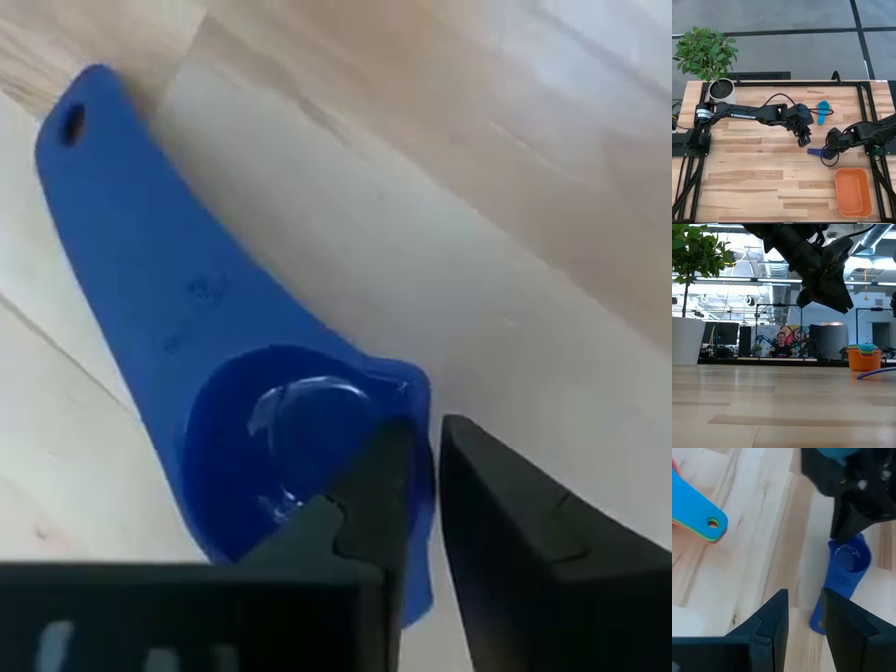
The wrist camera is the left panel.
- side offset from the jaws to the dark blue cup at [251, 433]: left by 1.3 inches
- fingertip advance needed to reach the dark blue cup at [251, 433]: 0.3 inches
